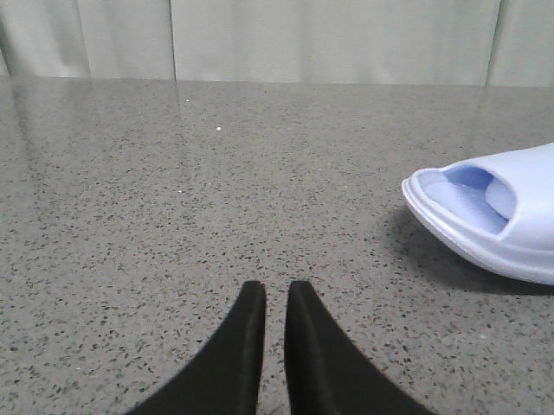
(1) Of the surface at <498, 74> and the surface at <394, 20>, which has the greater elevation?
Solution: The surface at <394, 20>
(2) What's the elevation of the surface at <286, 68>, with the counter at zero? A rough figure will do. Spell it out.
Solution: Two centimetres
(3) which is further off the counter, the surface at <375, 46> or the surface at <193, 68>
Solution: The surface at <375, 46>
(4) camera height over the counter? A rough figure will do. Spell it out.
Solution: Sixteen centimetres
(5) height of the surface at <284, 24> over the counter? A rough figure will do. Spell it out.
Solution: Eight centimetres
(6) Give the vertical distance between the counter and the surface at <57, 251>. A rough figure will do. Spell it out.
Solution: Zero centimetres
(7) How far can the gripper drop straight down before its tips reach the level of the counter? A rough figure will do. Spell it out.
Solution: Seven centimetres
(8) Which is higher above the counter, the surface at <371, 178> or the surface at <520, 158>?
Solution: The surface at <520, 158>
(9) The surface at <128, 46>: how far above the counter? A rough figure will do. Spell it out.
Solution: Four centimetres
